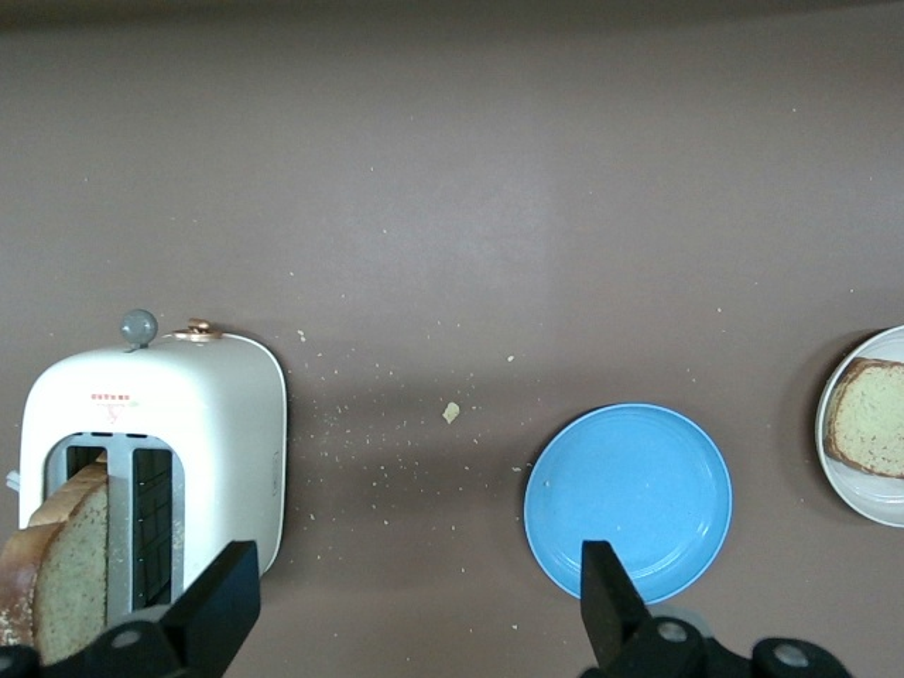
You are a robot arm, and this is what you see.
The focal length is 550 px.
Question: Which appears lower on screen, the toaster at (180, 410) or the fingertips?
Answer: The fingertips

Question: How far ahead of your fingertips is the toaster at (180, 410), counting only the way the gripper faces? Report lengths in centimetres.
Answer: ~18 cm

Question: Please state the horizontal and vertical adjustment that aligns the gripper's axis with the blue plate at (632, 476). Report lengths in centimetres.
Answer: 18 cm to the right, 10 cm down

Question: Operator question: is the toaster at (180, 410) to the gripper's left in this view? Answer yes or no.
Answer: Yes

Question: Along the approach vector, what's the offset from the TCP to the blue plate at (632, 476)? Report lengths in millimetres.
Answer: ~355 mm

